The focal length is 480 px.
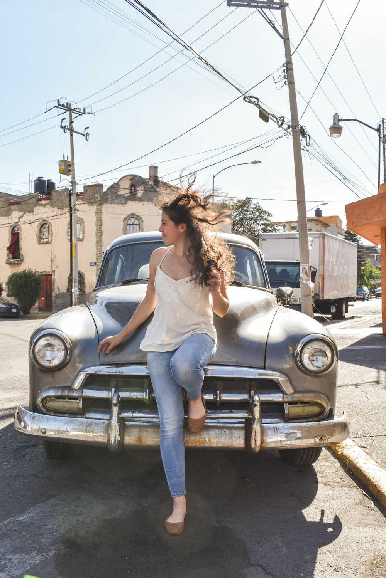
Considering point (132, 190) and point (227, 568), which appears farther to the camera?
point (132, 190)

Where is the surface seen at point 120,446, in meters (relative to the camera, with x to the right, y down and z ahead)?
(-0.39, 0.84, 2.59)

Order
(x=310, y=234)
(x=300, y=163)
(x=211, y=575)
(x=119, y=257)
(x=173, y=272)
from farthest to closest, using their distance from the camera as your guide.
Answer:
1. (x=310, y=234)
2. (x=300, y=163)
3. (x=119, y=257)
4. (x=173, y=272)
5. (x=211, y=575)

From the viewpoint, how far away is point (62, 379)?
2.81 m

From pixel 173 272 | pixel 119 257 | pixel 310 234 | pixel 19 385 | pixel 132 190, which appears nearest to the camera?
pixel 173 272

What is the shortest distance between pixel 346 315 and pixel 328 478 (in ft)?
65.6

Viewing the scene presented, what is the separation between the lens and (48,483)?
310 centimetres

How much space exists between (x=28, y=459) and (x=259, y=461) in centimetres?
169

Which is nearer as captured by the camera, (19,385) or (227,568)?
(227,568)

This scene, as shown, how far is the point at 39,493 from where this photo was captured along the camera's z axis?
294 centimetres

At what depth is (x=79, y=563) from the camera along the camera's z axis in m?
2.18

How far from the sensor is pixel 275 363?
2.80 metres

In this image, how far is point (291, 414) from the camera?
2.75 meters

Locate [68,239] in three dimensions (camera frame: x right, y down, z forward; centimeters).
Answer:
(-843, -335, 3259)

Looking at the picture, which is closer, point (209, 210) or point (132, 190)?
point (209, 210)

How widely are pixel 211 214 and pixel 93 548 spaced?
72.3 inches

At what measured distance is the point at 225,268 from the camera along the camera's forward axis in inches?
110

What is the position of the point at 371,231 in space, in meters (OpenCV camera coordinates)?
(5.30, -1.73, 14.34)

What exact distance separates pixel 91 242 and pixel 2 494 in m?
29.6

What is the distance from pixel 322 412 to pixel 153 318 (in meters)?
1.15

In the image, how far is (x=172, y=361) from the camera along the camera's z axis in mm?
2426

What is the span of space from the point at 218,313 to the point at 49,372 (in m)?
1.06

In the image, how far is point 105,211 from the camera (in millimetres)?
31688
